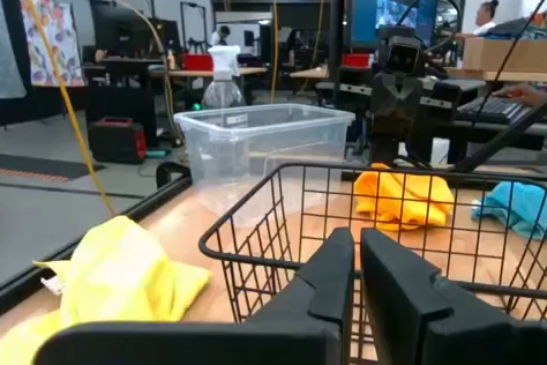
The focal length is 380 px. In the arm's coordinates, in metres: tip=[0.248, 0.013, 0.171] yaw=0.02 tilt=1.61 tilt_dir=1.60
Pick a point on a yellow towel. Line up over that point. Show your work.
Yellow towel: at (127, 285)
Spot straight below the gripper: below the picture
Error right in the picture: about -0.188 m
Error up in the picture: about 0.201 m
Picture right, in the arm's axes = (cos(yaw), sin(yaw)) = (cos(0.02), sin(0.02)) = (1.000, 0.020)
Picture up, in the arm's axes = (-sin(yaw), cos(yaw)) = (-0.020, 1.000)
Move = error right * picture right + error up * picture up = -0.188 * (1.000, 0.020) + 0.201 * (-0.020, 1.000) = (-0.192, 0.197) m
Goal = tip + move = (0.248, 0.013) + (-0.192, 0.197) = (0.056, 0.210) m
Distance to move = sqrt((-0.192)^2 + 0.197^2) = 0.275 m
Lined up already (within 0.02 m)? 0.275 >= 0.02, so no
